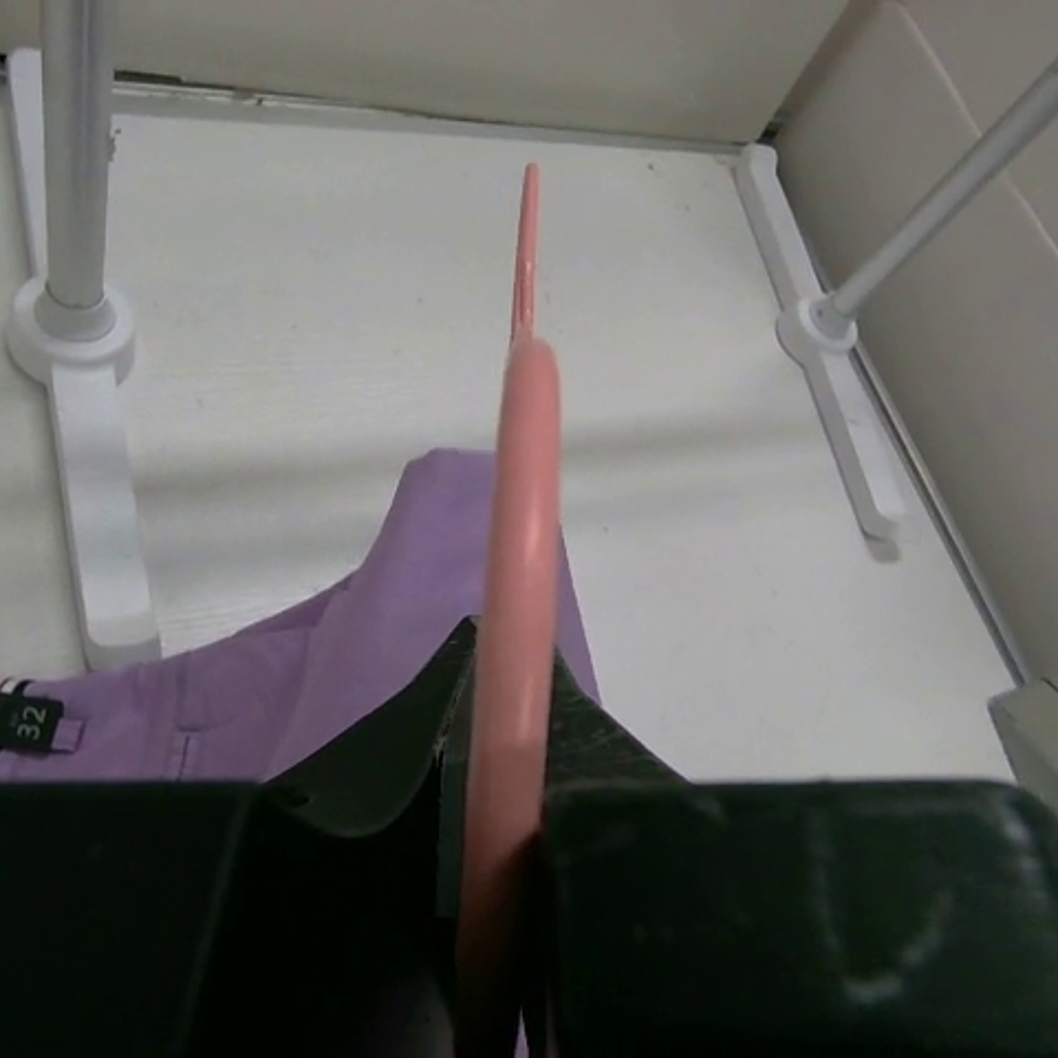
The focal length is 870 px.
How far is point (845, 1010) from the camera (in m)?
0.029
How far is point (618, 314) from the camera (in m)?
0.619
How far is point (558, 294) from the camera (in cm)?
60.4
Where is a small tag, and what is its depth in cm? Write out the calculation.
Pixel: (12, 721)
Edges: (6, 748), (15, 694)
Size in the image = √((15 − 6)² + (748 − 694)²) = 55 px
Actual size ≈ 2.4 cm
Distance from the camera = focal length × actual size / size in the image = 870 × 2.4 / 55 = 38.0 cm
